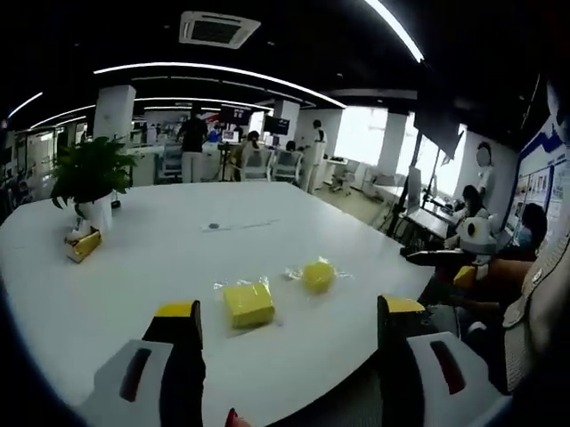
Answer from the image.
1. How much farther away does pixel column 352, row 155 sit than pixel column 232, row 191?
442.9 cm.
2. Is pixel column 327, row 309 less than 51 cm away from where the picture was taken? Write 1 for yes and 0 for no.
1
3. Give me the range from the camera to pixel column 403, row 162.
424.0 cm.
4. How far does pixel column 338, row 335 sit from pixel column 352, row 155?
588.0 cm.
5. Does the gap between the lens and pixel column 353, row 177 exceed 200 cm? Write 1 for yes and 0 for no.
1
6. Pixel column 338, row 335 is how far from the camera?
31.8 cm.
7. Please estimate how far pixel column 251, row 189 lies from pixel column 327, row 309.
89.0 cm.
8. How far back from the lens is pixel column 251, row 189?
113.5 cm.
